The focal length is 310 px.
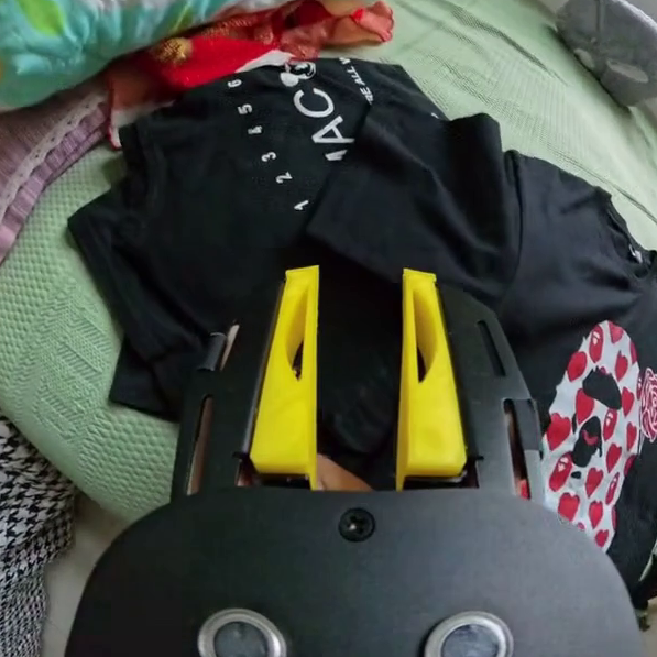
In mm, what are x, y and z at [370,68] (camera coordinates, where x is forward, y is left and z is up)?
(267, -41, 290)

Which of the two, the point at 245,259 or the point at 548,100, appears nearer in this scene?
the point at 245,259

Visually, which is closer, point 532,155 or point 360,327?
point 360,327

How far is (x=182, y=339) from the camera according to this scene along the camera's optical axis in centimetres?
21.0

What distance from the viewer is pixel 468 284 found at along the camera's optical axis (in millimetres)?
223

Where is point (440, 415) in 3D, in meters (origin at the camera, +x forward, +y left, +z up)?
(0.072, -0.027, -0.022)

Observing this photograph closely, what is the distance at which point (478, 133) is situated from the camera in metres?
0.242

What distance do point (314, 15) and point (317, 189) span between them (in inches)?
10.14

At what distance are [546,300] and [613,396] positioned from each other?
18.3cm

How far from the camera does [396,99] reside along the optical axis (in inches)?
10.60

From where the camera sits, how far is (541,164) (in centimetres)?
29.6

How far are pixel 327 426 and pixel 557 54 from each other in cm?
100.8

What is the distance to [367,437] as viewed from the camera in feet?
0.720

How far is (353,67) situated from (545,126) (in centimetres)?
32.9

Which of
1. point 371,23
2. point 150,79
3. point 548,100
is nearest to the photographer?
point 150,79

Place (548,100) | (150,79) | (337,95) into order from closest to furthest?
(150,79) → (337,95) → (548,100)

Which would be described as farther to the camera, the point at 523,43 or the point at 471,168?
the point at 523,43

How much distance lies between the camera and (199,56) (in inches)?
7.44

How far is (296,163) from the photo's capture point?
9.09 inches

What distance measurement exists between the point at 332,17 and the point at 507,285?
14.53 inches

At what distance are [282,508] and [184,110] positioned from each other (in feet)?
0.919

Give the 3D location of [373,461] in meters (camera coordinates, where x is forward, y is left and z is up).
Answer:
(0.223, -0.032, -0.101)

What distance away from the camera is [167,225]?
0.208 meters
